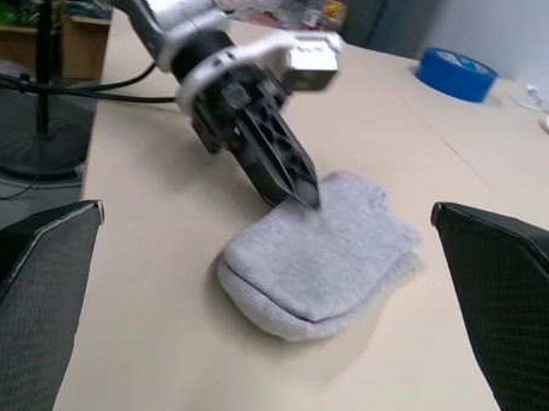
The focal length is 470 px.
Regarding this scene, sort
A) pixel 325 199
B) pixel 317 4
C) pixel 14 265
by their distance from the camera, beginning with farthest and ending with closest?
1. pixel 317 4
2. pixel 325 199
3. pixel 14 265

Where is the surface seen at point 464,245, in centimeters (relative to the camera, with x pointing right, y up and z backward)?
(3.7, -0.8, -9.6)

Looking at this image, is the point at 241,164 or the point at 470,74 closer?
the point at 241,164

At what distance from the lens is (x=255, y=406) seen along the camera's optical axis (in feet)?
0.711

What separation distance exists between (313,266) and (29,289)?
0.211 metres

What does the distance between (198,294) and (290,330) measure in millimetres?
55

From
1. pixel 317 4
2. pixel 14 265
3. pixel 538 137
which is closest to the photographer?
pixel 14 265

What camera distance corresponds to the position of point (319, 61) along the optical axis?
1.058 ft

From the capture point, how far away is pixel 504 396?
8.2 cm

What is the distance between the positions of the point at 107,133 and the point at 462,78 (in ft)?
1.921

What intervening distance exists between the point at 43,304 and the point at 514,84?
1008 millimetres

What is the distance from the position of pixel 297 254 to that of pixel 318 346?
1.99 inches

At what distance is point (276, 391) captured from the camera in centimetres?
22.6

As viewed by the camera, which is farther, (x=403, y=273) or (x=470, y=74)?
(x=470, y=74)

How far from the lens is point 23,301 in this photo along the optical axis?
0.065 metres

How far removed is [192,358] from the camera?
225 millimetres

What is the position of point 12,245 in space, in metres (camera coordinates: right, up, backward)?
(-0.040, -0.006, -0.069)

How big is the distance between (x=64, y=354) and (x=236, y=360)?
159 mm

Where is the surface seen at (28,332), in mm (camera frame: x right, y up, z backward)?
(-35, -18, -67)

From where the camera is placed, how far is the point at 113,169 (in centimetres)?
32.6

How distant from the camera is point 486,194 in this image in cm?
47.3

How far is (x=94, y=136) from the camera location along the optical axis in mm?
353
